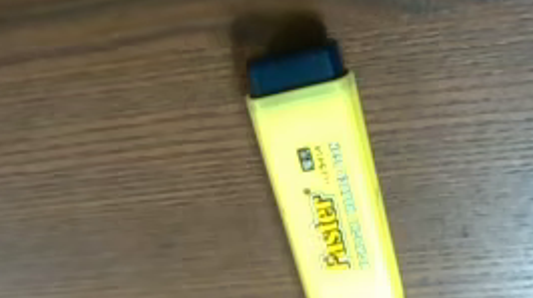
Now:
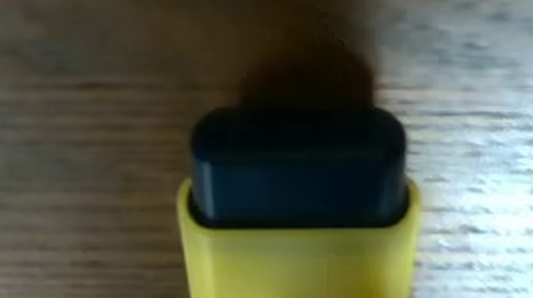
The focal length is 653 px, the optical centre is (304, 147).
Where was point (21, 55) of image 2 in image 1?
[226, 30]
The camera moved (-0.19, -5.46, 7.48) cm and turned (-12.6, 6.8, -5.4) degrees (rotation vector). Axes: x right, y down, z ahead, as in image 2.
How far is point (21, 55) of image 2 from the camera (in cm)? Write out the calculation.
In image 1: (226, 30)
Lens distortion: small
With the camera's turn undone = (226, 30) rotated by (12.6, -6.8, 5.4) degrees = (157, -143)
Shift in y = -143 - 55 = -198 px
Pixels from centre = -143 - 147 = -290 px
Depth = (focal length × move down - pixels from centre × move ahead) / shift = (653 × (-5.46) - (-290) × 7.48) / (-198) = (-3565.38 - (-2169.2)) / (-198) = -1396.18 / (-198) = 7.1 cm
